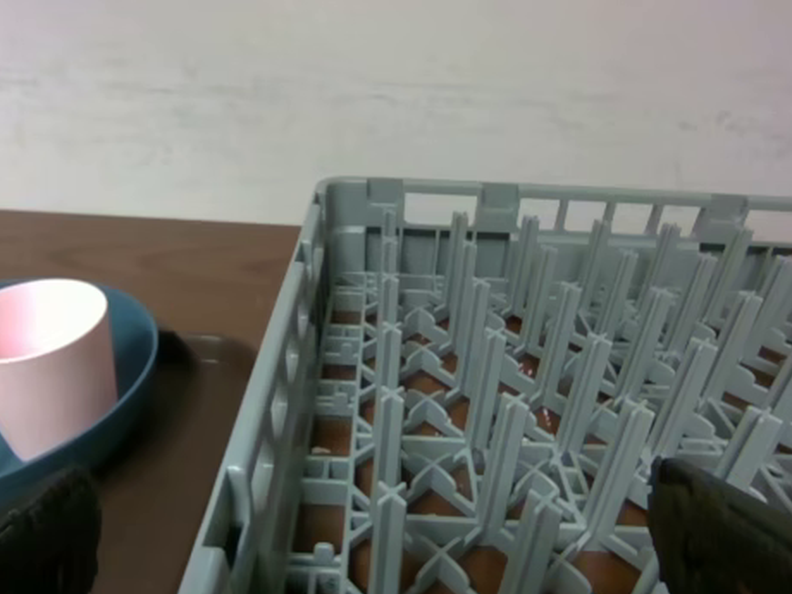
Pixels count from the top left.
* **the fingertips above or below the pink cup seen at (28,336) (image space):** below
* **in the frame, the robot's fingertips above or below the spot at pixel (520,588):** above
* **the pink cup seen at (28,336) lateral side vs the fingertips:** left
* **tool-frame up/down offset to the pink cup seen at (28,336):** down by 7.2 cm
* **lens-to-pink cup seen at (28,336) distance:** 31.0 cm
